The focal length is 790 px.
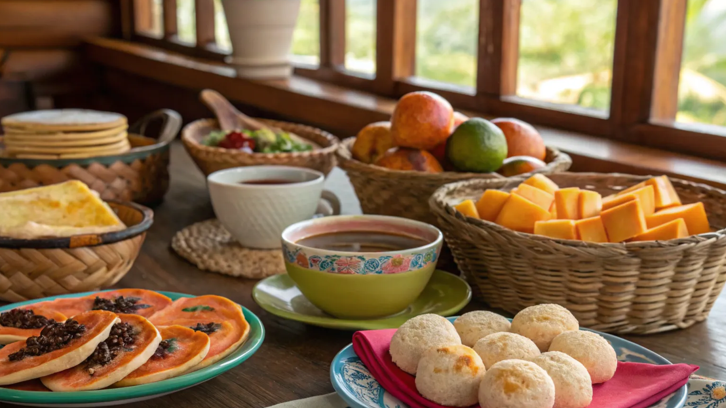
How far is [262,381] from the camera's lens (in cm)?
72

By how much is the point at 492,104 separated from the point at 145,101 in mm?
2578

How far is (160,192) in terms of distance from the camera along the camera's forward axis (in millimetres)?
1389

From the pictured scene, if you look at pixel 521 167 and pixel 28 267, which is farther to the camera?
pixel 521 167

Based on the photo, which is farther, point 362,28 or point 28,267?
point 362,28

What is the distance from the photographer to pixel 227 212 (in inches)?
42.3

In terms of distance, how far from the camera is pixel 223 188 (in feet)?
3.49

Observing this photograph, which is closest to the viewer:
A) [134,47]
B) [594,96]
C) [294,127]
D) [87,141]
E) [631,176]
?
[631,176]

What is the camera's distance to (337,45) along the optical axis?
288cm

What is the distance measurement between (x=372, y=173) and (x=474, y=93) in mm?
1253

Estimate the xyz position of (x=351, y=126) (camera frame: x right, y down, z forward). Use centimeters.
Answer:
(-3, -23, 235)

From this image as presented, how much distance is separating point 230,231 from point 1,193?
315mm

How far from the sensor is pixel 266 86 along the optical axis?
273 cm

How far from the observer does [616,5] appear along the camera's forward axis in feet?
5.89

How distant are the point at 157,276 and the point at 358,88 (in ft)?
5.85

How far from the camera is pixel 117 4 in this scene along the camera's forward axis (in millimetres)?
4596

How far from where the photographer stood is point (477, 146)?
1047 millimetres

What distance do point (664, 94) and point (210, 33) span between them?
2.39m

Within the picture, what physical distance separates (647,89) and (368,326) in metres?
1.22

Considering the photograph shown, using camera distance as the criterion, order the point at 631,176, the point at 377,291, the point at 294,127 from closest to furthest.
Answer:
1. the point at 377,291
2. the point at 631,176
3. the point at 294,127

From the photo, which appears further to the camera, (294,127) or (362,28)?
(362,28)

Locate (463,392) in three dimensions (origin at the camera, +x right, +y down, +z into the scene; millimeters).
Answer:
(72, 134, 565)

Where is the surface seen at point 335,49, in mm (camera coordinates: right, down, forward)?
(-101, -561, 2880)
